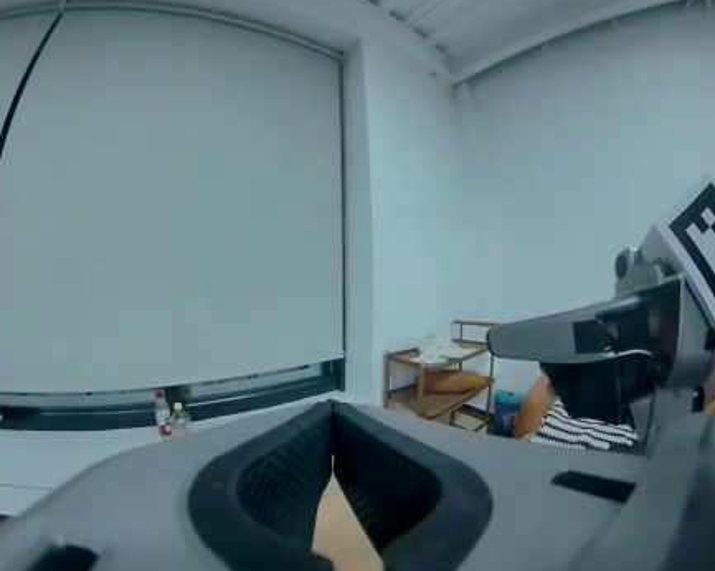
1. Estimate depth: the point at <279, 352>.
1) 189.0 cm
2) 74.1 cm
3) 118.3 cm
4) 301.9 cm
3)
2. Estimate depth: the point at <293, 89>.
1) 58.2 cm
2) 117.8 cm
2)
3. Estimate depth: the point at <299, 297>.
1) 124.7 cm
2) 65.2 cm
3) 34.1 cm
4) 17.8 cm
1)
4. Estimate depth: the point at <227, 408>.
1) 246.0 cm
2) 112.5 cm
2)
